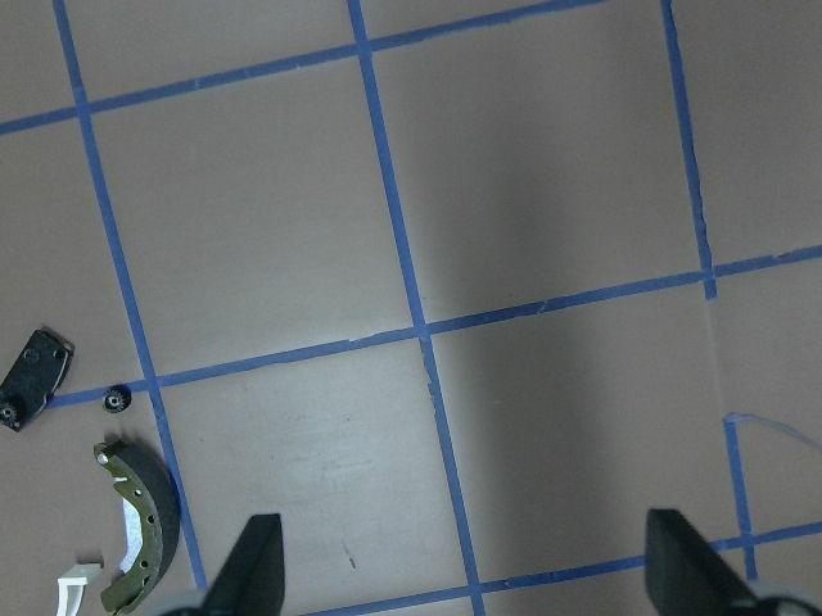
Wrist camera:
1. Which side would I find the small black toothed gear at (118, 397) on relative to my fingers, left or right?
Left.
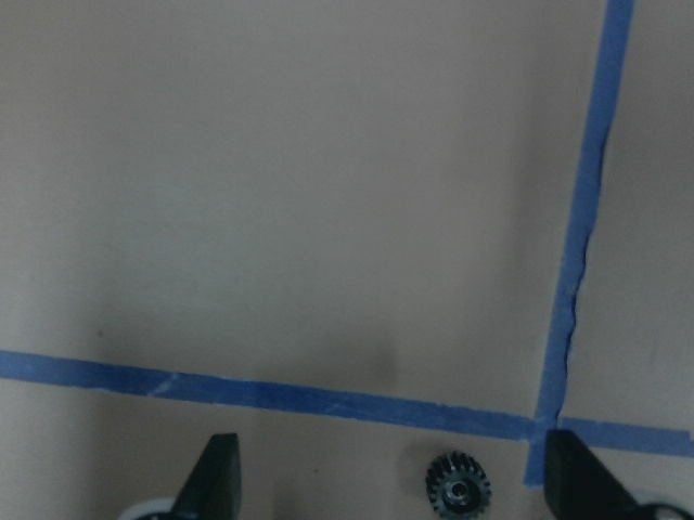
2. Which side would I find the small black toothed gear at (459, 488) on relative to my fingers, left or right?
Right.
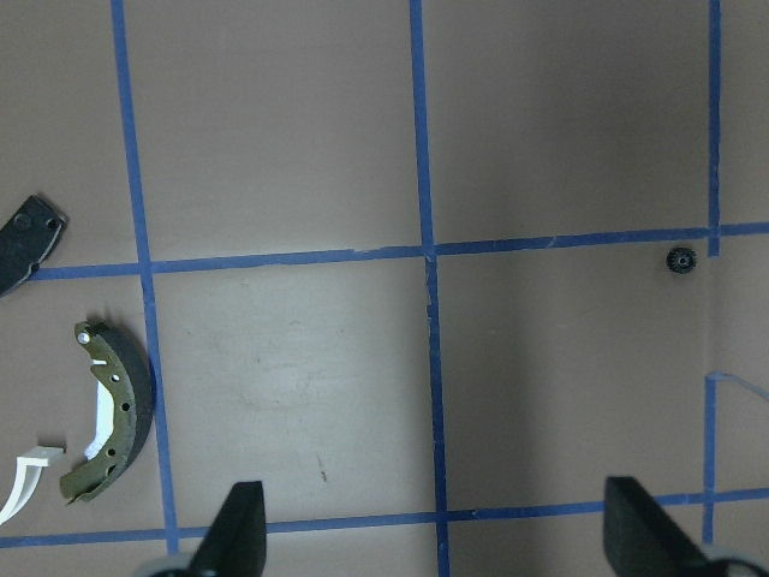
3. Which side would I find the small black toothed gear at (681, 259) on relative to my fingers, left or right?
Right.
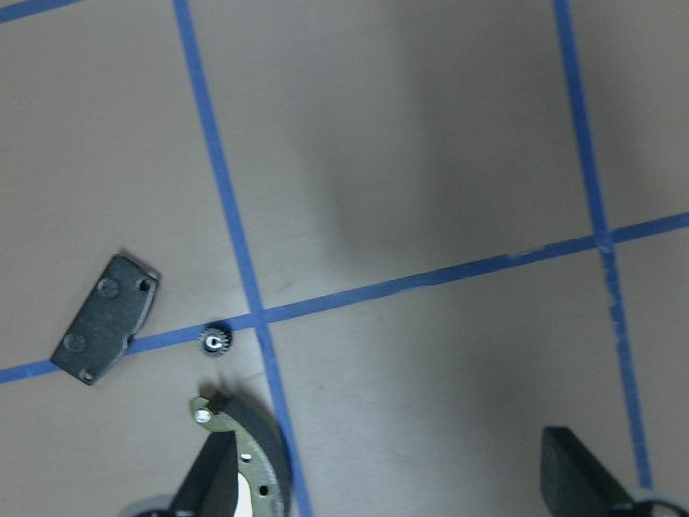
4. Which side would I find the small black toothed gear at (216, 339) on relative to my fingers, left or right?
Left.
